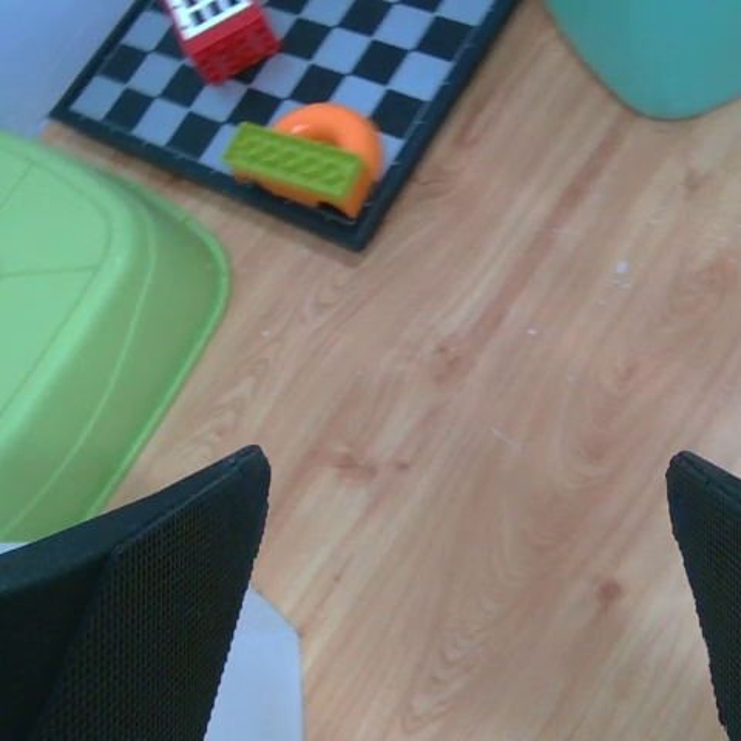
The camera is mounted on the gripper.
What's the left-right separation from the fingertips to the checkerboard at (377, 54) in inches? Just the number. Use signs: + is right.
-2.9

What's the left-right separation from the fingertips to the green brick in inches? Just the number. Use signs: + is right.
-5.5

How much does the wrist need to advance for the fingertips to be even with the green brick in inches? Just the number.
12.5

